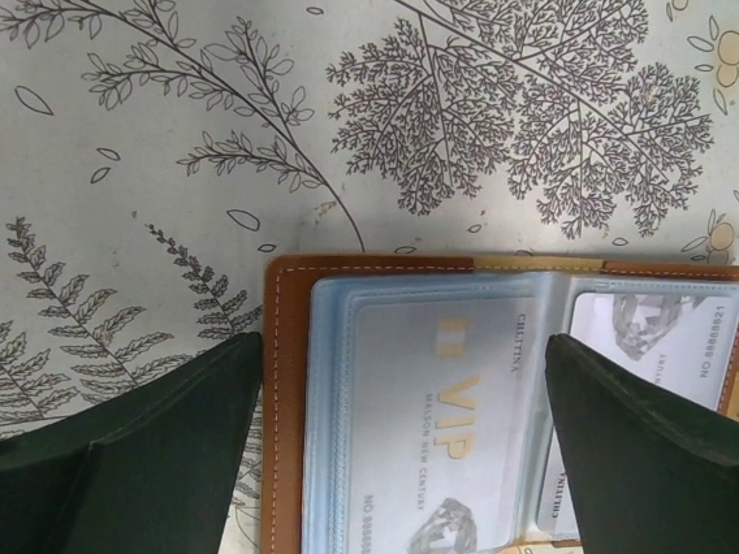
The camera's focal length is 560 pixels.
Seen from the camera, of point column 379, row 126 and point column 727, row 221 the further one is point column 727, row 221.
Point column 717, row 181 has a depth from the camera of 0.172 m.
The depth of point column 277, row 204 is 0.145 m.
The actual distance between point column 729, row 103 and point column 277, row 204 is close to 0.142 m.
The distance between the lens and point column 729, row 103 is 0.166 m.
